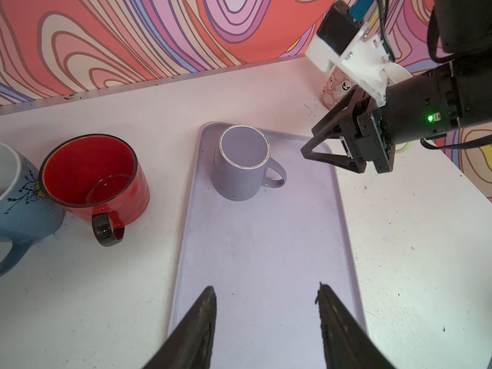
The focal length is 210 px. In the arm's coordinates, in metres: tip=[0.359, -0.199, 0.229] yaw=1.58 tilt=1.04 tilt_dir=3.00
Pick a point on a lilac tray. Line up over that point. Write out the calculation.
Lilac tray: at (263, 246)
Where the gripper would land: (224, 311)
Gap right in the picture: about 0.051 m
Gap up in the picture: about 0.082 m
Picture right, in the arm's axes = (cos(yaw), sin(yaw)) = (cos(1.58), sin(1.58)) = (-0.009, 1.000)
Picture up, in the arm's axes = (-sin(yaw), cos(yaw)) = (-1.000, -0.009)
Move = gap right * picture right + gap up * picture up = 0.051 * (-0.009, 1.000) + 0.082 * (-1.000, -0.009) = (-0.082, 0.050) m
New position = tip + move = (0.359, -0.199) + (-0.082, 0.050) = (0.277, -0.149) m
Length of the move = sqrt((-0.082)^2 + 0.050^2) = 0.096 m
Lined up to begin with (within 0.02 m)? 0.096 >= 0.02, so no
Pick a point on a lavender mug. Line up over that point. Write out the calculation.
Lavender mug: at (234, 174)
Where the gripper would land: (224, 311)
Gap right in the picture: about -0.009 m (measured in the arm's xy plane; from this camera angle, the point appears right of the landing spot)
Gap up in the picture: about 0.153 m
Picture right, in the arm's axes = (cos(yaw), sin(yaw)) = (cos(1.58), sin(1.58)) = (-0.009, 1.000)
Picture up, in the arm's axes = (-sin(yaw), cos(yaw)) = (-1.000, -0.009)
Move = gap right * picture right + gap up * picture up = -0.009 * (-0.009, 1.000) + 0.153 * (-1.000, -0.009) = (-0.153, -0.010) m
New position = tip + move = (0.359, -0.199) + (-0.153, -0.010) = (0.206, -0.209) m
Length of the move = sqrt((-0.153)^2 + (-0.010)^2) = 0.153 m
Lined up to begin with (within 0.02 m)? 0.153 >= 0.02, so no
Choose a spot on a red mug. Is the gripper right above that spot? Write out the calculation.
Red mug: at (92, 177)
Where the gripper would land: (224, 311)
Gap right in the picture: about -0.195 m
Gap up in the picture: about 0.146 m
Picture right, in the arm's axes = (cos(yaw), sin(yaw)) = (cos(1.58), sin(1.58)) = (-0.009, 1.000)
Picture up, in the arm's axes = (-sin(yaw), cos(yaw)) = (-1.000, -0.009)
Move = gap right * picture right + gap up * picture up = -0.195 * (-0.009, 1.000) + 0.146 * (-1.000, -0.009) = (-0.144, -0.196) m
New position = tip + move = (0.359, -0.199) + (-0.144, -0.196) = (0.215, -0.395) m
Length of the move = sqrt((-0.144)^2 + (-0.196)^2) = 0.243 m
Lined up (within 0.02 m)? 0.243 >= 0.02, so no
